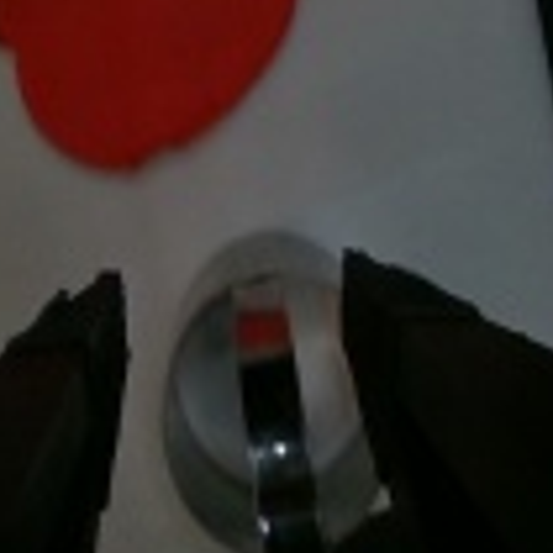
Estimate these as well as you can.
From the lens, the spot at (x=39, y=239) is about 222 millimeters away.
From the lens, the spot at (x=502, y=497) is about 91 millimeters away.
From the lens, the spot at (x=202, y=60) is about 213 millimeters away.
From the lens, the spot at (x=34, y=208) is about 221 millimeters away.
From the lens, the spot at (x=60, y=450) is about 97 millimeters away.
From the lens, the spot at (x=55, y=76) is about 213 millimeters away.
